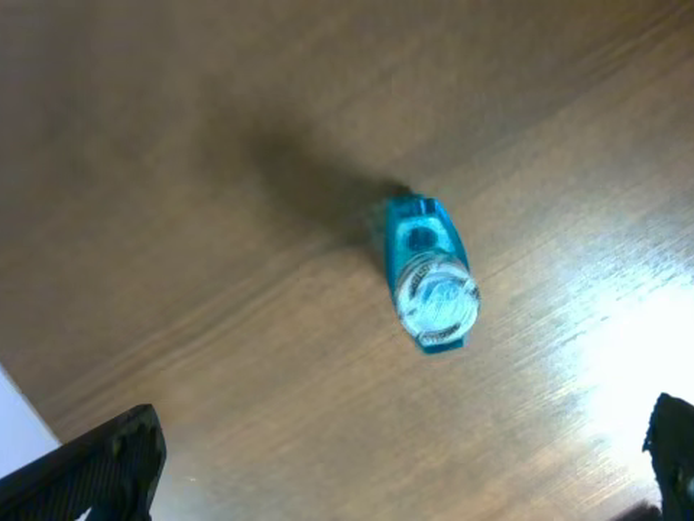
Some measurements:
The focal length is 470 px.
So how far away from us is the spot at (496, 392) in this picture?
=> 364 millimetres
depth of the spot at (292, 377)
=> 372 millimetres
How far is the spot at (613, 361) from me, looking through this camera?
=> 353 millimetres
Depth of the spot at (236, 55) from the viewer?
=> 338 millimetres
